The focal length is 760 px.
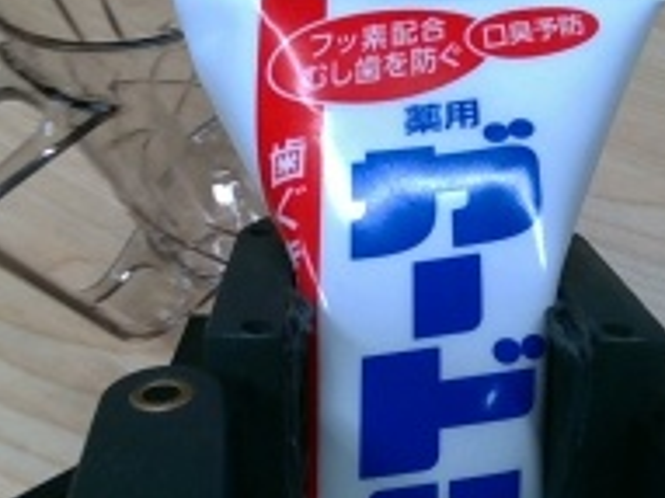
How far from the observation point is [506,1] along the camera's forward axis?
0.084 metres

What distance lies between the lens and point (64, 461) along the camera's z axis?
0.194m

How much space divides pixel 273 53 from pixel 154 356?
0.136 meters

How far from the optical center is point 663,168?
0.213 meters

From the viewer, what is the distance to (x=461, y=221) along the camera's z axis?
8.5cm

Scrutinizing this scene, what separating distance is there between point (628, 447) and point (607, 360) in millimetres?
10

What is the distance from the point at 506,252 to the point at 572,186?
11mm

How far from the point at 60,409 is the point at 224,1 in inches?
5.81

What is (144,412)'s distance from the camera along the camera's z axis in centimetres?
7.0

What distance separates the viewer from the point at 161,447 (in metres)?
0.066

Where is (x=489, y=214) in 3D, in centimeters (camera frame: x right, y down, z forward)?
(1.8, -0.4, 8.5)

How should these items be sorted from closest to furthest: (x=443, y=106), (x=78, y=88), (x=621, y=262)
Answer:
(x=443, y=106) < (x=78, y=88) < (x=621, y=262)

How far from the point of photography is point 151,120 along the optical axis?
0.472 feet

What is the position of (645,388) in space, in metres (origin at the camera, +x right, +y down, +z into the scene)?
(0.032, 0.014, 0.077)

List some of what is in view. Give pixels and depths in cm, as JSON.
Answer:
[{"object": "mug", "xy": [109, 109], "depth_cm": 13.9}, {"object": "white toothpaste tube", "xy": [426, 266], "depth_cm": 8.5}]

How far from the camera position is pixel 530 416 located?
0.284 ft

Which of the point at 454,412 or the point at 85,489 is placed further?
the point at 454,412

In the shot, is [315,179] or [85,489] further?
[315,179]
